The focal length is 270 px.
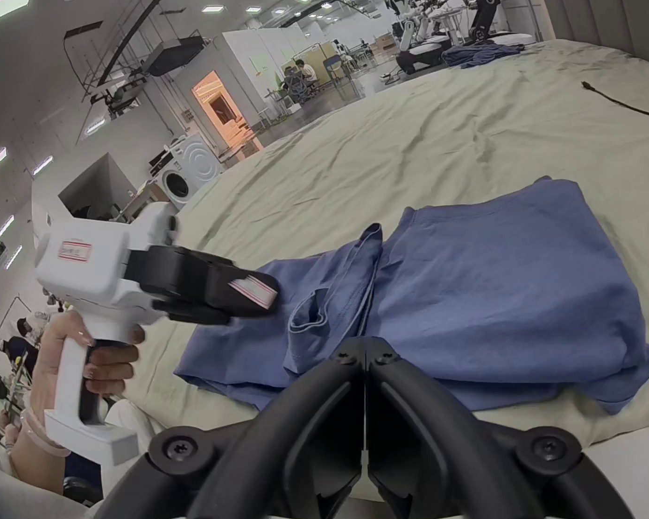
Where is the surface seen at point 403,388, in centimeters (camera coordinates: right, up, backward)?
(2.1, -3.7, -6.8)

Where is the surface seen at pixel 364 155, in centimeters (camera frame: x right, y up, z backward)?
(7.3, 19.8, -47.6)

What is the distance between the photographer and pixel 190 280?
0.179m

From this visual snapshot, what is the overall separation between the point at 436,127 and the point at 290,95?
6742 mm

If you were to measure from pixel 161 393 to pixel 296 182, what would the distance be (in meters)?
0.469

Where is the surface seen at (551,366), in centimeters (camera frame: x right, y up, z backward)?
(11.5, -6.1, -9.8)

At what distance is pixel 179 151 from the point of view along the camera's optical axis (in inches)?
102.39

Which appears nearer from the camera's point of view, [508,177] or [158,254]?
[158,254]

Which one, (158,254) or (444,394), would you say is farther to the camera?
(158,254)

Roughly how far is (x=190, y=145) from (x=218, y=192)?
7.788 ft

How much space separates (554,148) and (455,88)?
448 millimetres

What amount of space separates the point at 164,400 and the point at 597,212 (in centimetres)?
53.9

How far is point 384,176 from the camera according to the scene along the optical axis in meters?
0.379

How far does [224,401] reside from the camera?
0.796 ft

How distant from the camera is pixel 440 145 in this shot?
0.358m

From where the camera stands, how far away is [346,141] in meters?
0.598

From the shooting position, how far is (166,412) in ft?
0.905

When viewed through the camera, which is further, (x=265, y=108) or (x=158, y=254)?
(x=265, y=108)

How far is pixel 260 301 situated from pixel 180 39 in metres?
8.100

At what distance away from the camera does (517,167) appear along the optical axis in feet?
0.781

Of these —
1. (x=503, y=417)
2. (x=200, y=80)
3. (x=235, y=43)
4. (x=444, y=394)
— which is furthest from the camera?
(x=200, y=80)

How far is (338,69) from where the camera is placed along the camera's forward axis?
5577mm

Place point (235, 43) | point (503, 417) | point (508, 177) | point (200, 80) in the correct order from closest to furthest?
point (503, 417)
point (508, 177)
point (235, 43)
point (200, 80)
